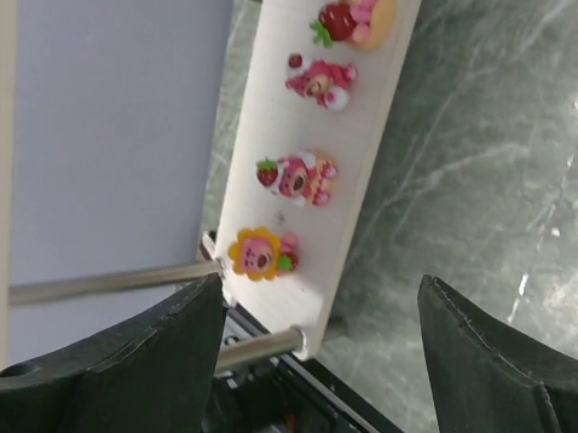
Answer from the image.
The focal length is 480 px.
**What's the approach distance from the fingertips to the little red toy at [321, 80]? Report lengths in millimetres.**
275

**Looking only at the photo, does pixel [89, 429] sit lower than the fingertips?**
yes

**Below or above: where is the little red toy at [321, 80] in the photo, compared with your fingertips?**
above

